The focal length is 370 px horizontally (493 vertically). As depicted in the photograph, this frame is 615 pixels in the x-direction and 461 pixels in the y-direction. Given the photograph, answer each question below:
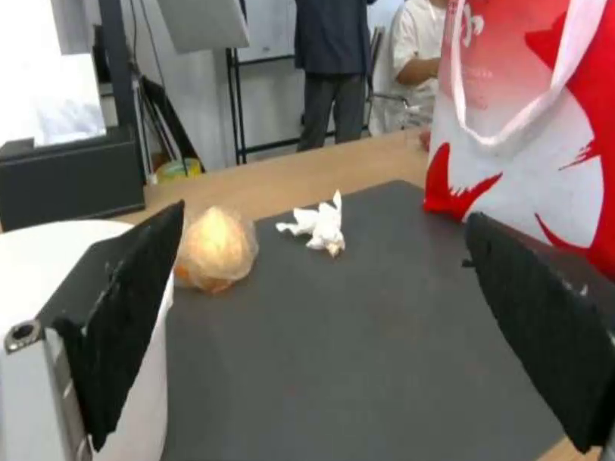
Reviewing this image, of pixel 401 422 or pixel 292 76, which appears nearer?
pixel 401 422

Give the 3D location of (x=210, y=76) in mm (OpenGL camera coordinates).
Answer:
(-750, 901, -2829)

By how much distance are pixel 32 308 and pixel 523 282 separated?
1.131 ft

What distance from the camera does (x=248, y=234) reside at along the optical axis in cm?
41.3

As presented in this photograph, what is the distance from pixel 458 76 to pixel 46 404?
0.394 meters

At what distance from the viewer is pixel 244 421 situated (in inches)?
10.36

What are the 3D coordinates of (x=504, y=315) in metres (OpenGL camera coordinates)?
(0.055, -0.018, -0.105)

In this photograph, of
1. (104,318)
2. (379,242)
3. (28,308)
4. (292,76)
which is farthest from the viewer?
(292,76)

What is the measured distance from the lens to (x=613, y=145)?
12.86 inches

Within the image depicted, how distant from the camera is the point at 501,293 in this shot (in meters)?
0.105

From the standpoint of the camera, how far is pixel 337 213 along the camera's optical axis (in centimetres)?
46.0

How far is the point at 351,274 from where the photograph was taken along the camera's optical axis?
41.3 cm

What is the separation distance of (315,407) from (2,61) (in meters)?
0.645

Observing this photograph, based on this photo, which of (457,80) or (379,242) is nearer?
(457,80)

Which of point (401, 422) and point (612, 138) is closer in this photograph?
point (401, 422)

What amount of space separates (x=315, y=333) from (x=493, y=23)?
11.10 inches

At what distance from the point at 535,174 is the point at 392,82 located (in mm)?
1987

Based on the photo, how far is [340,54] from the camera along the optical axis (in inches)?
73.98

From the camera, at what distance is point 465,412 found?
262 mm

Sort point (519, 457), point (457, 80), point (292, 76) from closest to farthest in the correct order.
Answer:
point (519, 457), point (457, 80), point (292, 76)

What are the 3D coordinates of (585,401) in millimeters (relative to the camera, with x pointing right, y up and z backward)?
(59, -27, -80)

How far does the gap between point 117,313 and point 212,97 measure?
2.990m

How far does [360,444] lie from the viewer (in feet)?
0.807
